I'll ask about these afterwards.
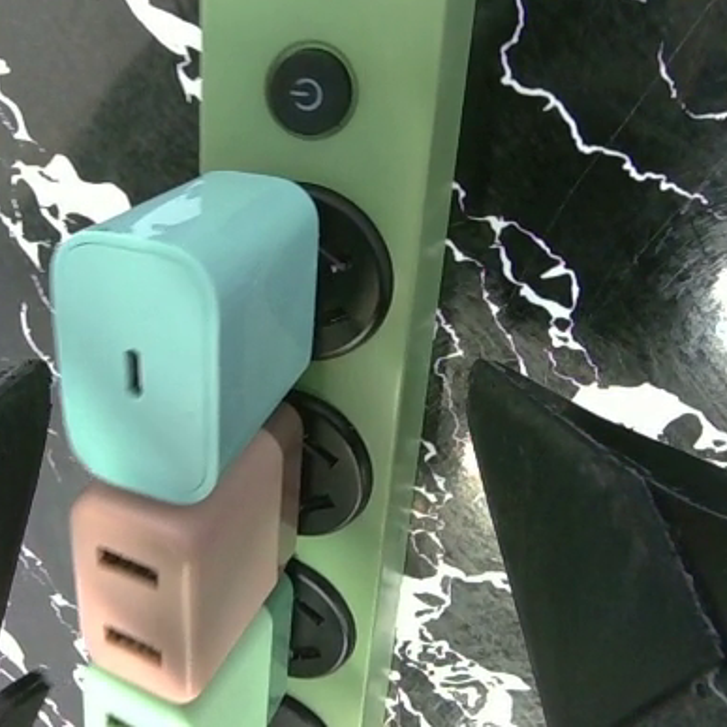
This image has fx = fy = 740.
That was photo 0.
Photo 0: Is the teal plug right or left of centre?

Left.

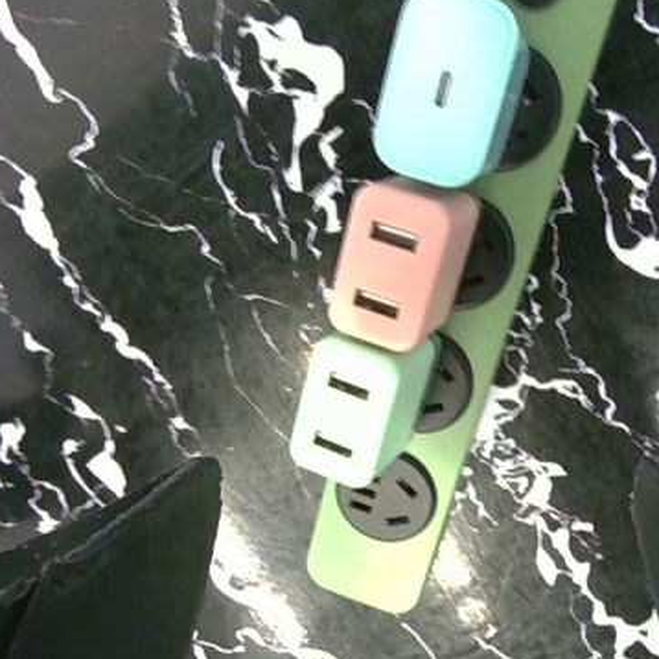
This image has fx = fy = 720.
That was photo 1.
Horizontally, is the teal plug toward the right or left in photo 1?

Right.

